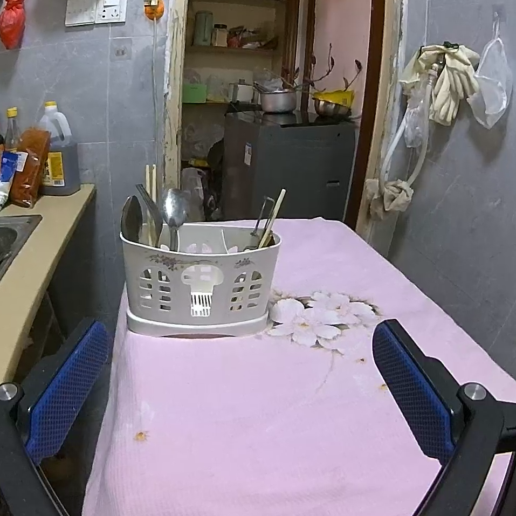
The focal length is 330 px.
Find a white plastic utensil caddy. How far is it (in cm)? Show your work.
Position in the image: (211, 289)
Edges: (126, 279), (272, 279)
Size in pixels = 272 - 126 = 146 px
Actual size ≈ 17.4 cm
Distance from the camera = focal length * actual size / size in pixels = 330 * 17.4 / 146 = 39.3 cm
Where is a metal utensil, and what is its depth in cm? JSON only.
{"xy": [151, 206], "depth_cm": 37.3}
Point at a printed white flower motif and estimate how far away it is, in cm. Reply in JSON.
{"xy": [301, 323], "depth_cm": 44.0}
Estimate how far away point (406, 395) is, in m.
0.078
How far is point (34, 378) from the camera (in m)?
0.071
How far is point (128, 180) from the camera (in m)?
0.923
